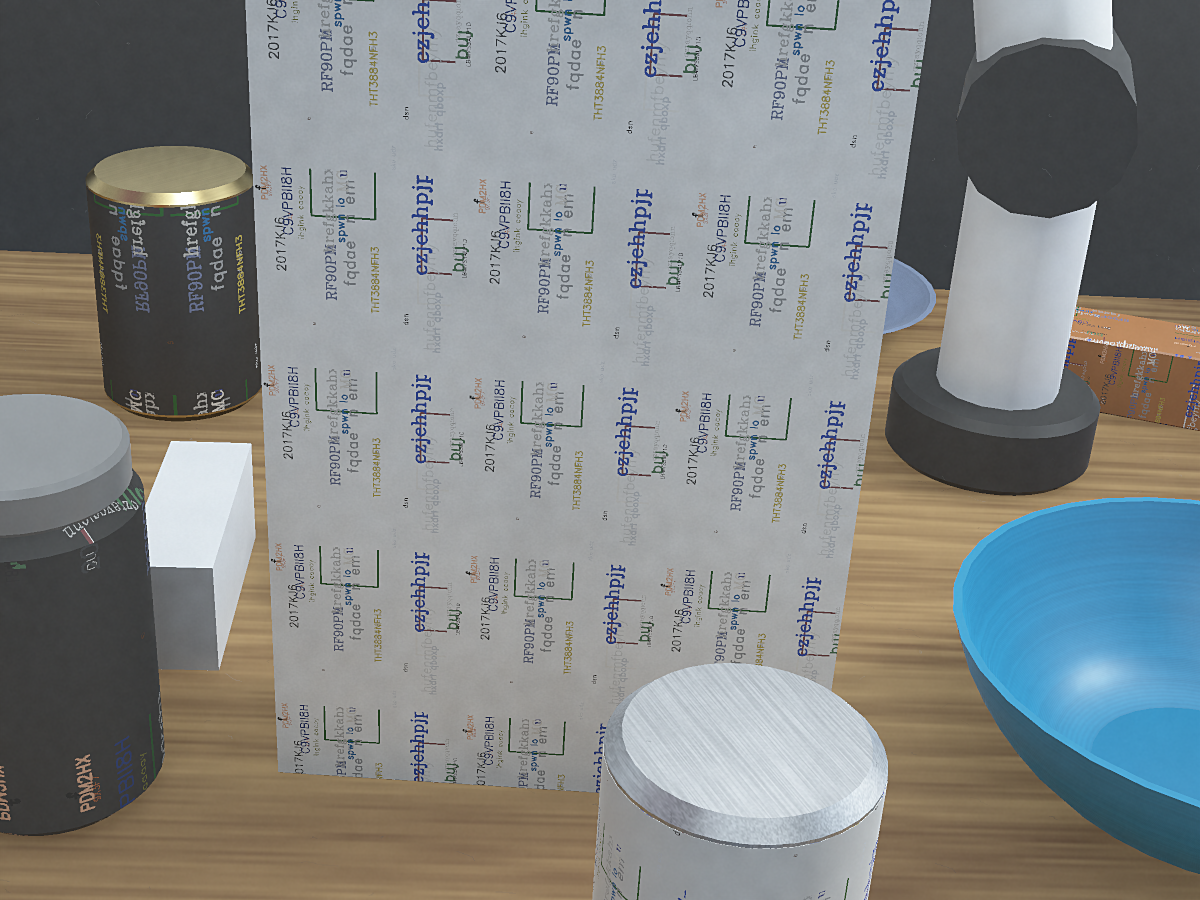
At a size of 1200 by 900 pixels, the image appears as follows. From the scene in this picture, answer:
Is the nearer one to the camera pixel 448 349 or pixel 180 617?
pixel 448 349

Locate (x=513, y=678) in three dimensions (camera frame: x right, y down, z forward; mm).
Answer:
(-28, 73, 537)

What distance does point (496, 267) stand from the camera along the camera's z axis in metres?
0.472

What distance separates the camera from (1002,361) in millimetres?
744

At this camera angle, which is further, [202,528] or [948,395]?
[948,395]

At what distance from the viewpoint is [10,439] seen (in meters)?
0.493

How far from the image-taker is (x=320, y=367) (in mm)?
488

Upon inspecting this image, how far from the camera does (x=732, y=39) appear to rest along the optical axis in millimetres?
440

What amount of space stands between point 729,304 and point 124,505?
0.187m

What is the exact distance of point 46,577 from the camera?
18.81 inches

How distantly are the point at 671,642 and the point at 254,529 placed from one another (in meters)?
0.228

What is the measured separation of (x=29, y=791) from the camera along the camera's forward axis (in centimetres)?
50.9

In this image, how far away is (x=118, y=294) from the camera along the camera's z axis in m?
0.748

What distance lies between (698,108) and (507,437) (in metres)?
0.113

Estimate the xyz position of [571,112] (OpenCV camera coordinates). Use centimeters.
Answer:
(-0.8, -9.0, 45.1)

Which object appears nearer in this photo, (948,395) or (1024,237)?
(1024,237)

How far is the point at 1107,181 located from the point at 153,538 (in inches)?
15.81
